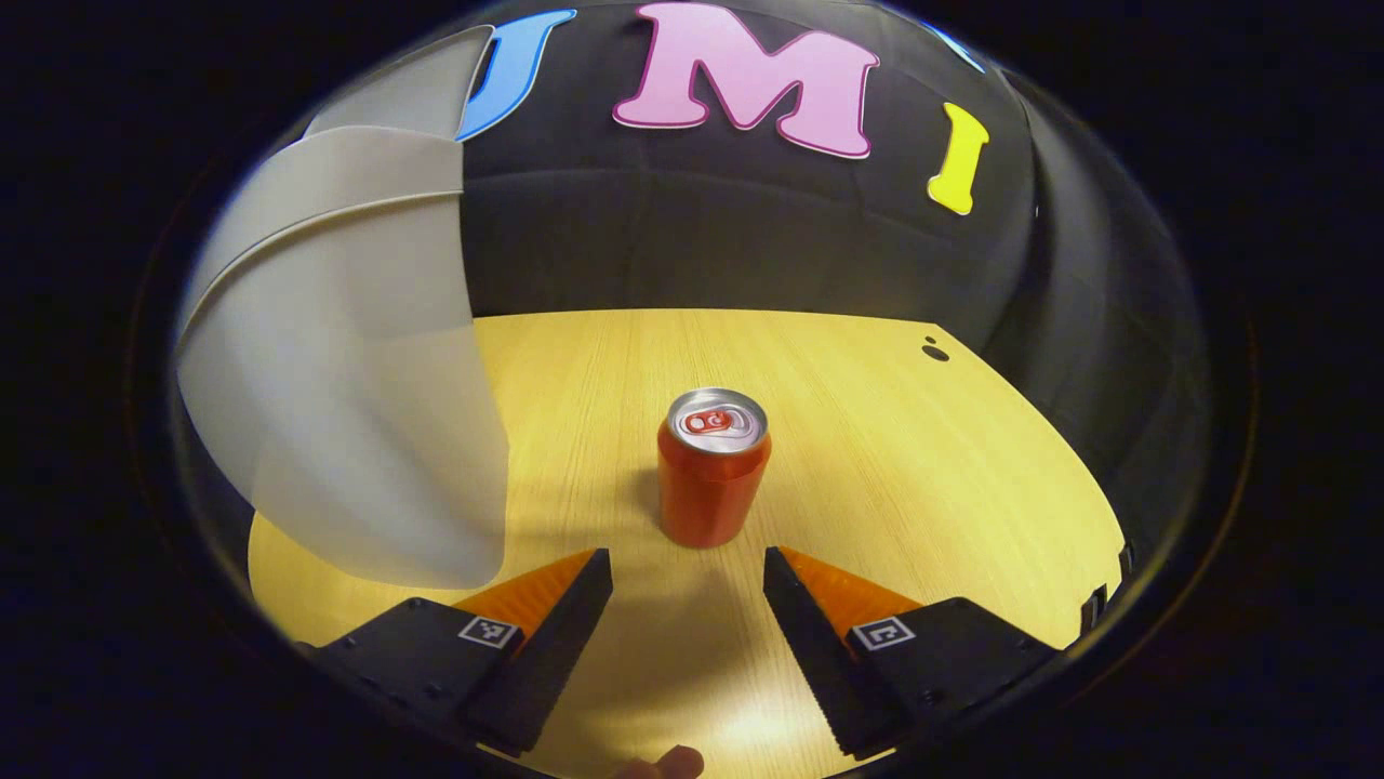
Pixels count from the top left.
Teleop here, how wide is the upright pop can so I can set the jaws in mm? 60 mm.
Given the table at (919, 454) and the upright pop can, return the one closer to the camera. The upright pop can.
